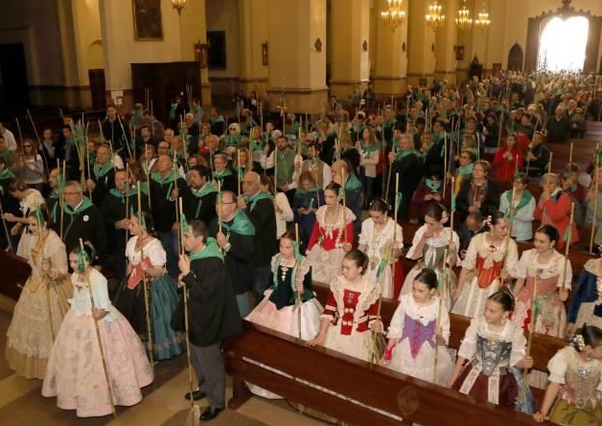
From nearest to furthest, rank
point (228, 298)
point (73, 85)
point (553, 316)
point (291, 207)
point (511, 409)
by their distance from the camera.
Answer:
point (511, 409), point (228, 298), point (553, 316), point (291, 207), point (73, 85)

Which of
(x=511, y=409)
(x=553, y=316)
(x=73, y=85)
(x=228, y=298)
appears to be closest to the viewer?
(x=511, y=409)

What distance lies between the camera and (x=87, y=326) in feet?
16.9

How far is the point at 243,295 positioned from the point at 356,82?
1786 centimetres

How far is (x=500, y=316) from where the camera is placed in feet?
14.3

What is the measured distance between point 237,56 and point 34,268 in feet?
64.6

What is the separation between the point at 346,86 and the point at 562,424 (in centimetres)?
2059

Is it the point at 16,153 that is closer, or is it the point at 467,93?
the point at 16,153

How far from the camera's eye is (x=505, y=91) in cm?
2450

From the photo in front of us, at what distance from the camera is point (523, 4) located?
39.8m

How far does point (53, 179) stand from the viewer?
25.7ft

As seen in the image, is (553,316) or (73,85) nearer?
(553,316)

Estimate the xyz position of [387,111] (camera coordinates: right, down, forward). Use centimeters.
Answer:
(205, -241, 1431)

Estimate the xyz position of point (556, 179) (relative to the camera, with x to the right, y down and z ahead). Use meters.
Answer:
(3.10, -0.40, 7.38)

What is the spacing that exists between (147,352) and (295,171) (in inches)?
180

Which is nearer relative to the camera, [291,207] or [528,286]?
[528,286]

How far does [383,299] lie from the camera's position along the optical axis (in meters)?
5.73

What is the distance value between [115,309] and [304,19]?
14.9 meters

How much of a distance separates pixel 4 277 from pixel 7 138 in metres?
6.33

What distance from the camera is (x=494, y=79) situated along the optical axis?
2674 centimetres

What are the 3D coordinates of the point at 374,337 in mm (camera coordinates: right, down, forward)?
(647, 1103, 5253)

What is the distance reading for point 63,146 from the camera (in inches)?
479

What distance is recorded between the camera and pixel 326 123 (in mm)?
12782
